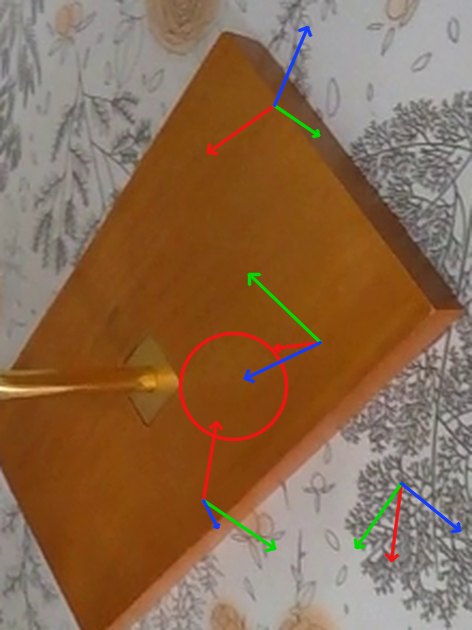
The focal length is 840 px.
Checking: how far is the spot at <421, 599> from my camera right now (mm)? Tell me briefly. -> I'd estimate 251 mm.
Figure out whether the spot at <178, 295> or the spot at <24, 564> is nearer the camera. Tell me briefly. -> The spot at <178, 295>, it seems.
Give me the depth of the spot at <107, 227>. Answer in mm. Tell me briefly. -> Approximately 326 mm.
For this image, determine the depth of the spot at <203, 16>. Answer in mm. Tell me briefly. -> Depth: 318 mm.
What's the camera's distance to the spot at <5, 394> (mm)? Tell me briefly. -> 265 mm, roughly.
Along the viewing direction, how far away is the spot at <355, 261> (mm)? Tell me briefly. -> Its depth is about 251 mm.
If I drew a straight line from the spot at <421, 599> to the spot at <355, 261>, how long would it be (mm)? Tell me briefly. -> Estimated: 107 mm.
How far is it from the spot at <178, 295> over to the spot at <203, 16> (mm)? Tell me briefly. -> Around 101 mm, point to point.
